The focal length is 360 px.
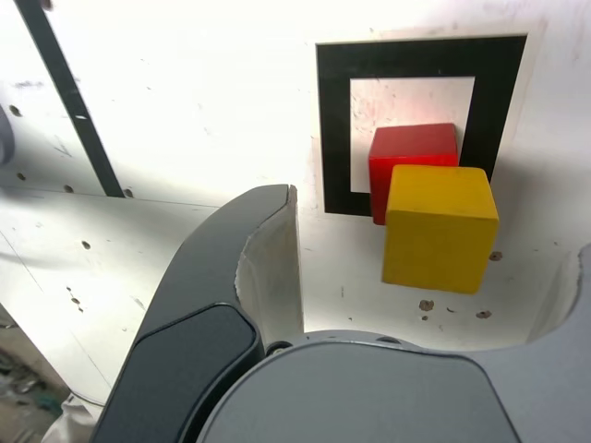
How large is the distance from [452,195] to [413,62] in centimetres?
7.8

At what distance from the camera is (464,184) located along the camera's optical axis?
150mm

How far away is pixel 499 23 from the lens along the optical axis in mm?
161

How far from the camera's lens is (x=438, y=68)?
0.18 meters

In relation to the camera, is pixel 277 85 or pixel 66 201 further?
pixel 66 201

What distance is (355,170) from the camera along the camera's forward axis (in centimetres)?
22.3

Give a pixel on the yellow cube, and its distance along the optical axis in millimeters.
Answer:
[442, 226], 137 millimeters

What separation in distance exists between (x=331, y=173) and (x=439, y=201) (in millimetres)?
97

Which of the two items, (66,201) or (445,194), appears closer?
(445,194)

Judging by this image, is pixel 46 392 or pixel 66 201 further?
pixel 46 392

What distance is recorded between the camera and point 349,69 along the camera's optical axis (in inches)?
7.49

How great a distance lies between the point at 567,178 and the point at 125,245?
340 mm

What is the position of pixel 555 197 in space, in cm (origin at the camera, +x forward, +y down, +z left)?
(19.8, -1.3, -14.6)

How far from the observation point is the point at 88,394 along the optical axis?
0.62 meters

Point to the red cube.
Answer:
(411, 145)

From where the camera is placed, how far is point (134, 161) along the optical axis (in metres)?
0.27

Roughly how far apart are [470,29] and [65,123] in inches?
10.83

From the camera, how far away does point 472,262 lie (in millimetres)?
141

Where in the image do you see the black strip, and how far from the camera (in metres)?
[74, 101], 0.255 metres

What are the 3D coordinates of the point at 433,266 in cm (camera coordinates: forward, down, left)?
(14.7, 1.8, -5.8)
